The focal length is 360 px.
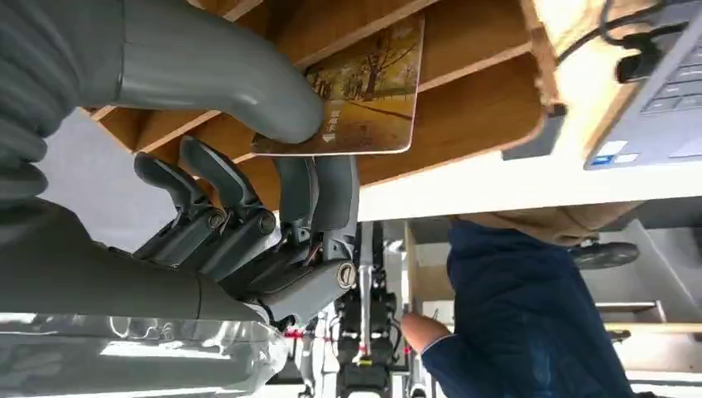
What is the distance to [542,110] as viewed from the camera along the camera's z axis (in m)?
0.126

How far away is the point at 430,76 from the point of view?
12.4 centimetres

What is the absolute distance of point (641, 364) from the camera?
2.154m

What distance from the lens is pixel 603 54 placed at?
0.259 m

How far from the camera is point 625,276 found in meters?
2.361

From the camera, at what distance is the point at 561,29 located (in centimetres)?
24.4

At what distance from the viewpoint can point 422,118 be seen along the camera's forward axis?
0.154m

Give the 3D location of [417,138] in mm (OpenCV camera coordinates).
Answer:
(28, -26, 151)

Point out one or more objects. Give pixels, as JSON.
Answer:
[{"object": "picture card", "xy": [368, 92]}]

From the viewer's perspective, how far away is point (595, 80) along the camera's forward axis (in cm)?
28.4
